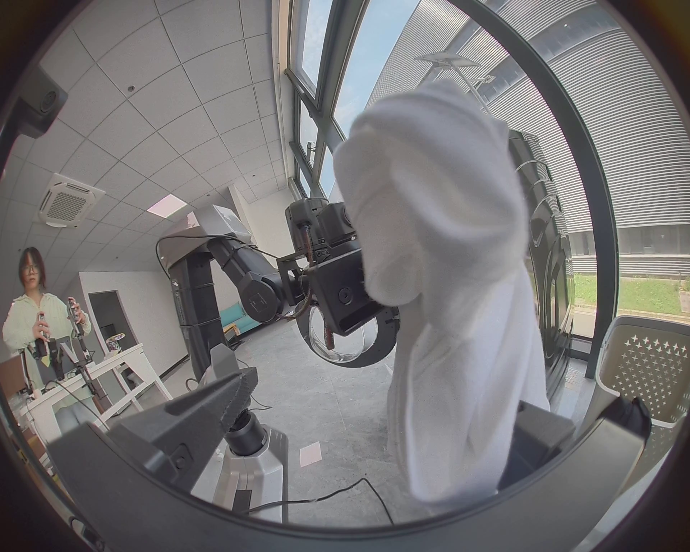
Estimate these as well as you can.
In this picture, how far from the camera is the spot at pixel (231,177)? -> Somewhere near 3.11 metres.
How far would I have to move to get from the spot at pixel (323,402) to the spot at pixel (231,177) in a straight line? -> I'd say 4.04 metres.
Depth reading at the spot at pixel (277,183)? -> Roughly 4.33 metres from the viewpoint.
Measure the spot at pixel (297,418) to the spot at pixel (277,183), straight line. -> Best guess: 4.89 metres.
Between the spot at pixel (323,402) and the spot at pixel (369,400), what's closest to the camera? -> I'd say the spot at pixel (369,400).
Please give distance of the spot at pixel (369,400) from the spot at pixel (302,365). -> Around 0.92 metres.
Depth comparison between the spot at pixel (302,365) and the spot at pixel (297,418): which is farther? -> It would be the spot at pixel (302,365).
